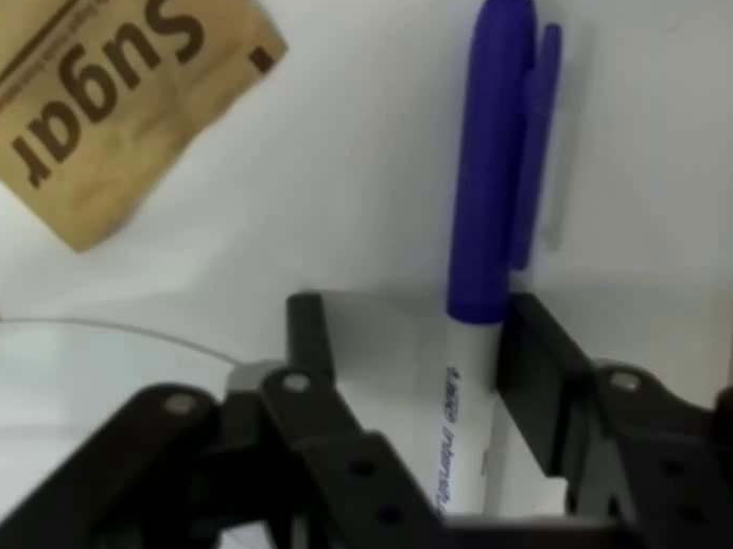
How far is the spot at (327, 456) located from the spot at (686, 360), in centimeters? Roughly is fine. Leave out the unit. 11
How much farther than the spot at (376, 452) is the spot at (686, 360) from the camera, in centimeters? Roughly is fine. Leave out the unit. 8
Where along the depth axis is the spot at (586, 118), counting from the camera, in centimeters? Roughly is fine. Leave out the unit. 16
Which has the lower depth value, the spot at (239, 437) or the spot at (240, 11)? spot at (239, 437)
I'm trying to figure out if the spot at (206, 167) or the spot at (327, 456) is closer to the camera. Which? spot at (327, 456)
